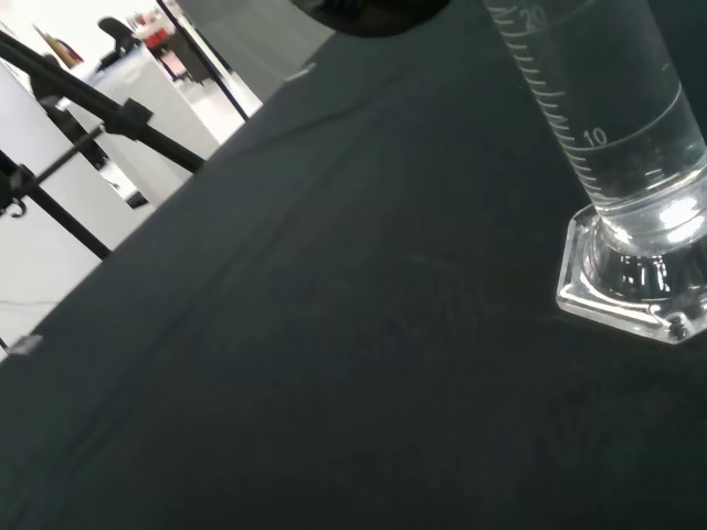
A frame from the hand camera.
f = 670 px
### Need the farther of the point at [21, 60] and the cloth at [331, 364] from the camera.
The farther one is the point at [21, 60].

### Estimate how far from the lens the point at [117, 315] is. Report lengths in cm.
Close to 47.4 centimetres.

### quick q: the point at [447, 396] farther from cam than the point at [72, 406]? Yes or no?
No

### What's the z-distance of the point at [222, 449] from the camera, in cm?
27.5 centimetres, roughly.

### Which is farther from the spot the photo was taken from, the point at [486, 354] or the point at [372, 49]?
the point at [372, 49]

